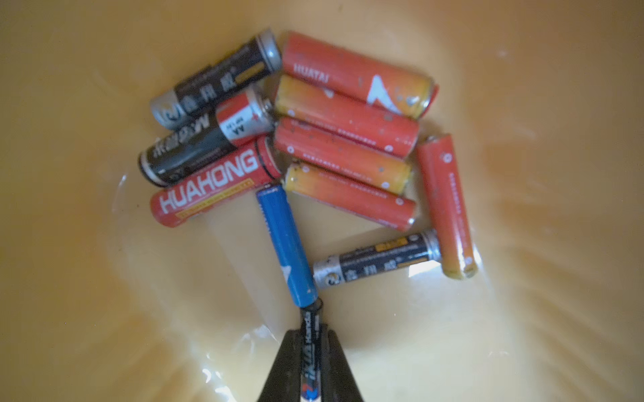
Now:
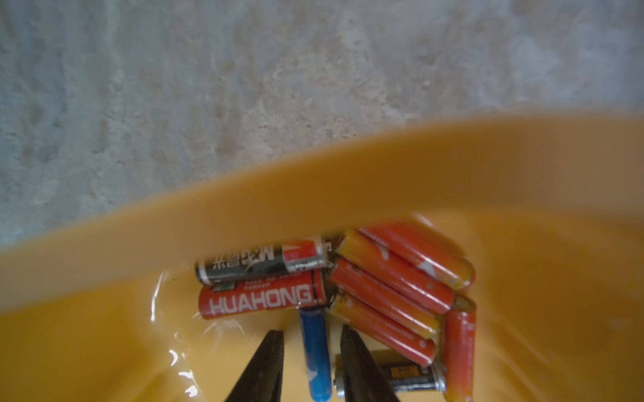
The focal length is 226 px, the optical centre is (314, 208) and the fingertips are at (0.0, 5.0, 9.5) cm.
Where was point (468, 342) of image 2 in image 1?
[450, 179]
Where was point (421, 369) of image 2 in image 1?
[409, 237]
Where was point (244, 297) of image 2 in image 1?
[191, 184]
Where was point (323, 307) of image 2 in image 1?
[279, 181]
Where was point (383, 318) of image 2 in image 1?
[346, 179]
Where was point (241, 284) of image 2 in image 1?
[188, 172]
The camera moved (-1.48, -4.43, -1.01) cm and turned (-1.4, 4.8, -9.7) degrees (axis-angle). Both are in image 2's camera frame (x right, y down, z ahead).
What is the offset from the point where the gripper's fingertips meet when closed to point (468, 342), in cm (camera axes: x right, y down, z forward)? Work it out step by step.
Match in image 1: (450, 179)
Lens distortion: small
With the camera's turn undone = (450, 179) rotated by (1.4, -4.8, 9.7) degrees = (429, 196)
Shift in y = 196 - 342 = -146 px
Pixels from centre = 196 - 208 = -12 px
Depth = (focal length * move down - pixels from centre * move ahead) / shift = (226 * (-4.43) - (-12) * (-1.01)) / (-146) = (-1001.18 - 12.12) / (-146) = -1013.3 / (-146) = 6.9 cm
Right of the camera: about 4.7 cm
Down from the camera: about 3.9 cm
Offset = (right, down, depth) - fingertips = (4.7, 3.9, 6.9) - (0.0, 5.0, 9.5) = (4.7, -1.1, -2.6) cm
Between the fingers? no
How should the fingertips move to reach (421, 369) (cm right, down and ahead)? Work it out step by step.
Match in image 1: (409, 237)
Lens distortion: small
With the camera's turn undone = (409, 237) rotated by (1.4, -4.8, 9.7) degrees = (382, 244)
Shift in y = 244 - 369 = -125 px
Pixels from centre = 244 - 208 = 36 px
Depth = (focal length * move down - pixels from centre * move ahead) / shift = (226 * (-4.43) - 36 * (-1.01)) / (-125) = (-1001.18 - (-36.36)) / (-125) = -964.82 / (-125) = 7.7 cm
Right of the camera: about 3.7 cm
Down from the camera: about 5.2 cm
Offset = (right, down, depth) - fingertips = (3.7, 5.2, 7.7) - (0.0, 5.0, 9.5) = (3.7, 0.2, -1.8) cm
Between the fingers? maybe
